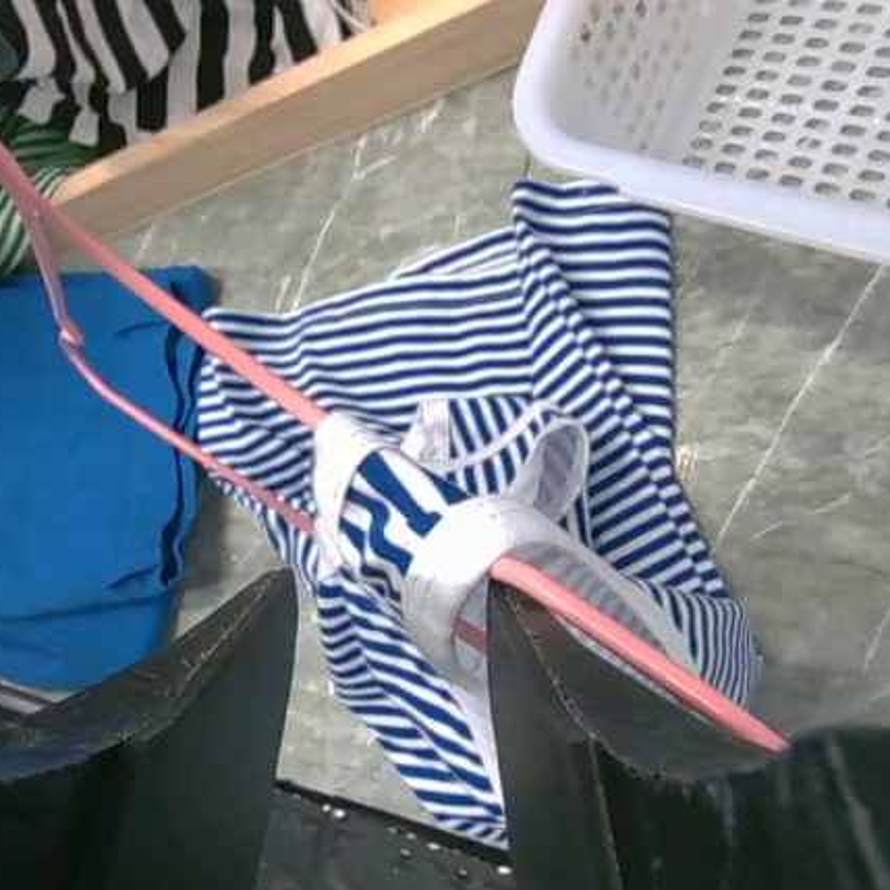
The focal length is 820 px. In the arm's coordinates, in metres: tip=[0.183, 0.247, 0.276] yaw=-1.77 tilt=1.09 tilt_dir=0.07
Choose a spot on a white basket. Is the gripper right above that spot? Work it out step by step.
White basket: at (868, 129)
Spot straight below the gripper: (387, 595)
Offset right in the picture: about 0.099 m
Offset up in the picture: about 0.215 m
Picture right, in the arm's axes = (cos(yaw), sin(yaw)) = (cos(-1.77), sin(-1.77)) = (-0.198, -0.980)
Picture up, in the arm's axes = (-sin(yaw), cos(yaw)) = (0.980, -0.198)
Move = offset right * picture right + offset up * picture up = 0.099 * (-0.198, -0.980) + 0.215 * (0.980, -0.198) = (0.191, -0.140) m
Goal = tip + move = (0.183, 0.247) + (0.191, -0.140) = (0.374, 0.107) m
Length of the move = sqrt(0.191^2 + (-0.140)^2) = 0.237 m
Lined up (within 0.02 m)? 0.237 >= 0.02, so no
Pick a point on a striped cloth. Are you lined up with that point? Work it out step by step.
Striped cloth: at (505, 368)
Spot straight below the gripper: (387, 595)
Offset right in the picture: about -0.078 m (as if seen from straight overhead; perspective puts the point's pixel right of the landing spot)
Offset up in the picture: about 0.127 m
Picture right, in the arm's axes = (cos(yaw), sin(yaw)) = (cos(-1.77), sin(-1.77)) = (-0.198, -0.980)
Picture up, in the arm's axes = (-sin(yaw), cos(yaw)) = (0.980, -0.198)
Move = offset right * picture right + offset up * picture up = -0.078 * (-0.198, -0.980) + 0.127 * (0.980, -0.198) = (0.140, 0.051) m
Goal = tip + move = (0.183, 0.247) + (0.140, 0.051) = (0.323, 0.298) m
Length of the move = sqrt(0.140^2 + 0.051^2) = 0.149 m
Lined up (within 0.02 m)? 0.149 >= 0.02, so no
